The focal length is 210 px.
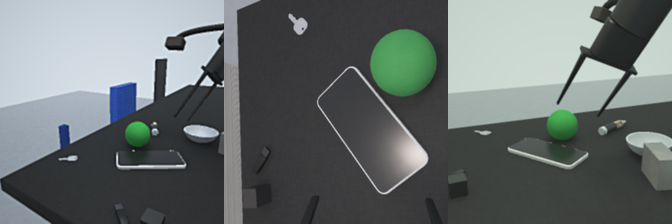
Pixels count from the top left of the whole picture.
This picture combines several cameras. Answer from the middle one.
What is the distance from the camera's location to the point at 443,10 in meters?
0.23

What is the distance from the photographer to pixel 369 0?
274 millimetres

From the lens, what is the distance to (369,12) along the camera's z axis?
0.27 meters

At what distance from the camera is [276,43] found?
0.35 metres

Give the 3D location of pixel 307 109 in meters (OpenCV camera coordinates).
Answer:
(-0.040, -0.003, 0.315)

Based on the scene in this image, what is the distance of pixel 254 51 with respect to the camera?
1.232 feet

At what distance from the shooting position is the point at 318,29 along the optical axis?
0.31m

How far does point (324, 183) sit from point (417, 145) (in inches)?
5.38

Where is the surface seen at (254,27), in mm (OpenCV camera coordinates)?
(-132, -139, 379)

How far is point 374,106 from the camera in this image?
0.25 metres

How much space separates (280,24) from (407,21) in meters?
0.20

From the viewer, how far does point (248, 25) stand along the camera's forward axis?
38.7 cm
